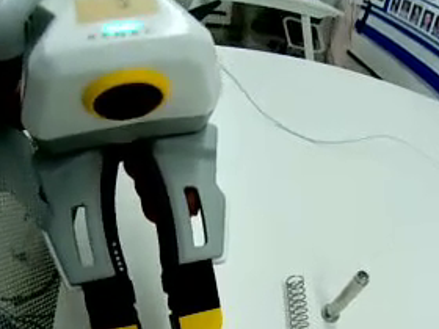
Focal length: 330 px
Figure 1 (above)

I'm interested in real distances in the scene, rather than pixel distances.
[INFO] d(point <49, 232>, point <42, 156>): 3.4 cm
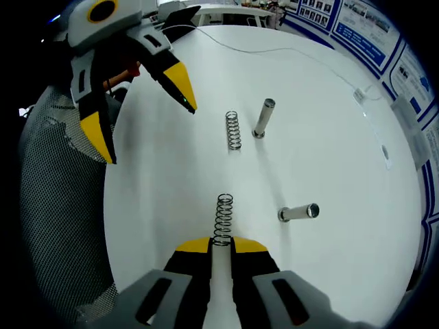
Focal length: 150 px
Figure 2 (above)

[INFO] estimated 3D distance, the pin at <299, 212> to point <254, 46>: 42.1 cm
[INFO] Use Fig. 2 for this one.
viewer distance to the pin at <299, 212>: 10.6 cm
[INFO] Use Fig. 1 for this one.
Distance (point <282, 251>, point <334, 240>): 6.3 cm
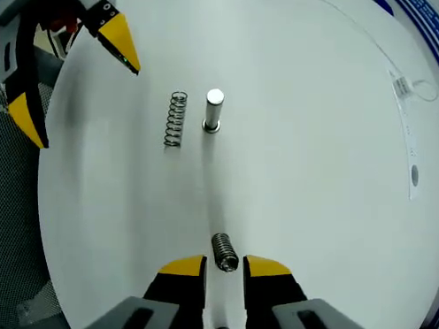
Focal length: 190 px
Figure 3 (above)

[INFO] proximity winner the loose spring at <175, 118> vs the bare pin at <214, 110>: The bare pin
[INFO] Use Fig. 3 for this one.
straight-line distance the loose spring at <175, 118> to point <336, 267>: 24.5 cm
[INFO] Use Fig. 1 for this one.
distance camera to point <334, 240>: 31.4 cm
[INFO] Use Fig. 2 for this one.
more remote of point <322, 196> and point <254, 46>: Point <254, 46>
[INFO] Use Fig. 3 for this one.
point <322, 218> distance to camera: 17.2 cm
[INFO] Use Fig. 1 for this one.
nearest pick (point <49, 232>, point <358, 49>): Point <49, 232>
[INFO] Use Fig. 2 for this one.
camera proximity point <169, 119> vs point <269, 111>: Point <269, 111>
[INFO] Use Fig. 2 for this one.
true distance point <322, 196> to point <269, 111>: 12.7 cm
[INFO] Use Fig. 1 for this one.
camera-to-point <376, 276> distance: 28.8 cm
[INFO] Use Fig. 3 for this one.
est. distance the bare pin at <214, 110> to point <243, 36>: 14.3 cm
